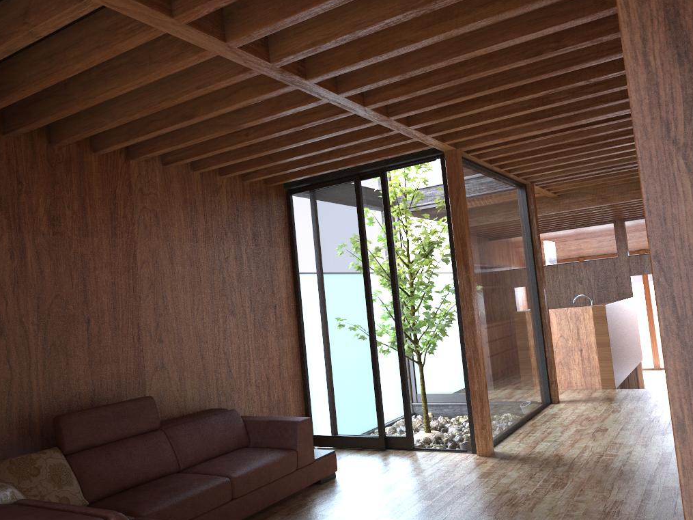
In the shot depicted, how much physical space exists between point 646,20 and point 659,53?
29mm

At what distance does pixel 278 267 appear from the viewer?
5.25 metres

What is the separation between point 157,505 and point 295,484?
1077 millimetres

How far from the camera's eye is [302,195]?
5394 millimetres

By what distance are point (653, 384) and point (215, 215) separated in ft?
25.1

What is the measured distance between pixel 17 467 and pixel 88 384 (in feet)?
2.43

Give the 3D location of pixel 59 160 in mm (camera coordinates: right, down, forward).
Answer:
(-1704, -591, 3618)

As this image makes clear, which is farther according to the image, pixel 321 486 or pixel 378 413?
pixel 378 413

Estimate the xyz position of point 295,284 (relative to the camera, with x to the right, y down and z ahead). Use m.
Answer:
(-0.46, 0.22, 5.39)

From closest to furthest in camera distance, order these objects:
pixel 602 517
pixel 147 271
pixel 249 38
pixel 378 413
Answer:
pixel 249 38 → pixel 602 517 → pixel 147 271 → pixel 378 413

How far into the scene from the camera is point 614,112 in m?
4.00

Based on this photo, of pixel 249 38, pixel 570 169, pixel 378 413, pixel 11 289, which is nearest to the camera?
pixel 249 38

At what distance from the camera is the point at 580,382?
22.5 feet

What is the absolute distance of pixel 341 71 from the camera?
2880 mm

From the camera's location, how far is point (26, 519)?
6.84 ft

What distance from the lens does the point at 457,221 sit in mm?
4571

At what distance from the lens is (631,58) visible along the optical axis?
0.48 metres

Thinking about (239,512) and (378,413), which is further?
(378,413)

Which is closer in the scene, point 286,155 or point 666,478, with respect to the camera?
point 666,478

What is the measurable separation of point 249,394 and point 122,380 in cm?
118

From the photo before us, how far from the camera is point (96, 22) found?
2480 millimetres

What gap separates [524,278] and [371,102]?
324 cm

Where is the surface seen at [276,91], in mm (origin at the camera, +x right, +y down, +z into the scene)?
(-355, -848, 3066)
